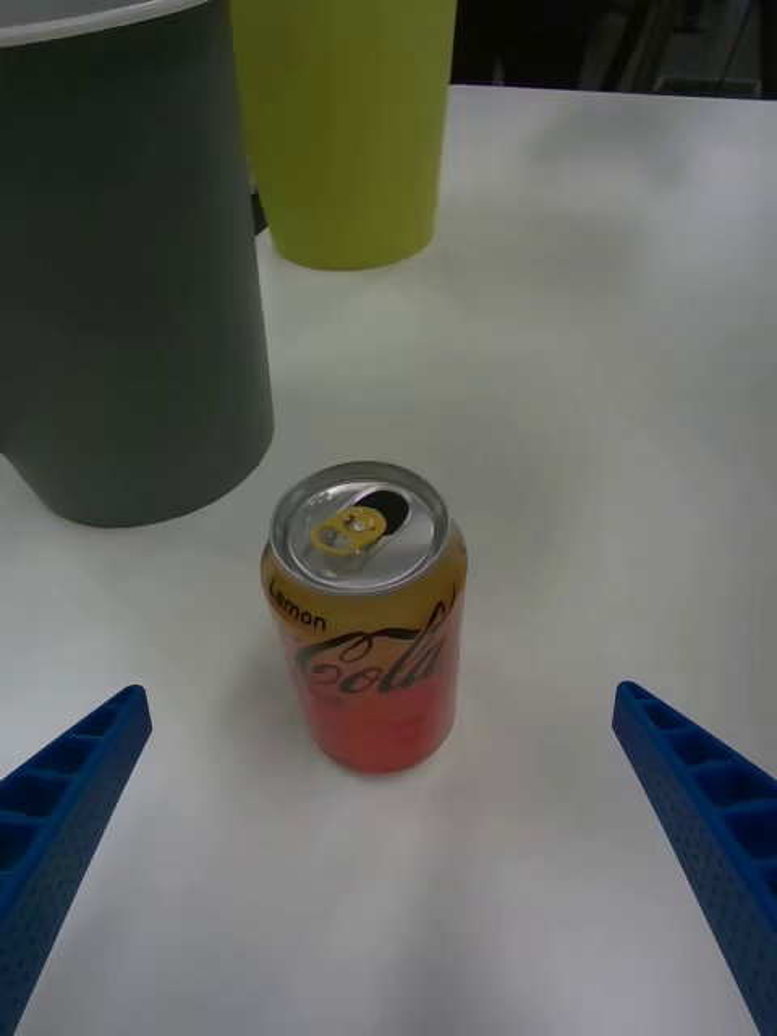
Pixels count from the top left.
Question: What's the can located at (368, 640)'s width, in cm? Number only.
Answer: 6.1

